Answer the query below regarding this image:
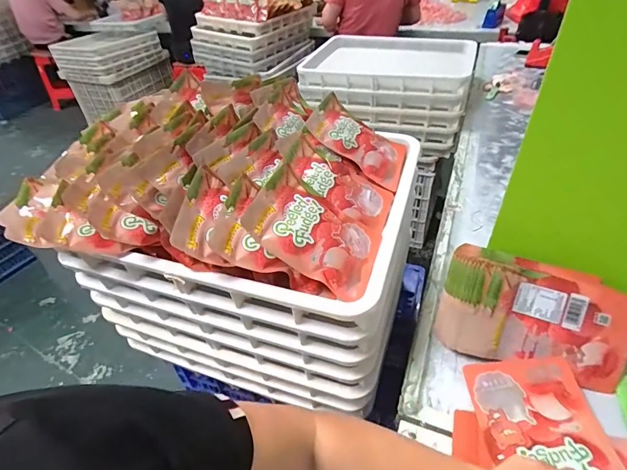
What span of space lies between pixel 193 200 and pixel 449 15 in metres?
2.40

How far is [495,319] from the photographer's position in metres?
0.58

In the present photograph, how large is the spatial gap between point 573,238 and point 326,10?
1796mm

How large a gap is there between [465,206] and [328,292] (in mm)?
539

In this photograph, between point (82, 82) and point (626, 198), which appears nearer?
point (626, 198)

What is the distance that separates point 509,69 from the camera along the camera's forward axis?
1.52 meters

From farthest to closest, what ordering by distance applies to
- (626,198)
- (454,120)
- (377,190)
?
(454,120), (377,190), (626,198)

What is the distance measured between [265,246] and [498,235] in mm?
396

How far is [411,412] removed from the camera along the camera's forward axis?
0.56 metres

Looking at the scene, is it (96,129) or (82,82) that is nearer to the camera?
(96,129)

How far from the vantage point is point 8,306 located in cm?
167.7

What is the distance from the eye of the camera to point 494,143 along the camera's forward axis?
3.703 feet

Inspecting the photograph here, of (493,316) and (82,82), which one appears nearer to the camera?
(493,316)

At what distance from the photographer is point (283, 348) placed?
2.024 ft

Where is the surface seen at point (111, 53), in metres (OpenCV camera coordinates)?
(-1.290, -1.159, 2.289)

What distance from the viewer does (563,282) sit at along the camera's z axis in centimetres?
56.6

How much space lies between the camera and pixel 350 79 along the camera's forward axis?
131.2 centimetres

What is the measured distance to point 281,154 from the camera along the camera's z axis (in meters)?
0.66

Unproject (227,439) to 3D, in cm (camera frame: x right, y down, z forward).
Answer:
(-7.1, 16.8, 29.5)

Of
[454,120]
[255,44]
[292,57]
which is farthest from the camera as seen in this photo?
[292,57]

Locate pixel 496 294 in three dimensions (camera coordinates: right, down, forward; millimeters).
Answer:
(291, 94, 570)

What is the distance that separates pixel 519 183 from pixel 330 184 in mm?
296

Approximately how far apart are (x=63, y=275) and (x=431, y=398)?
1.79 m
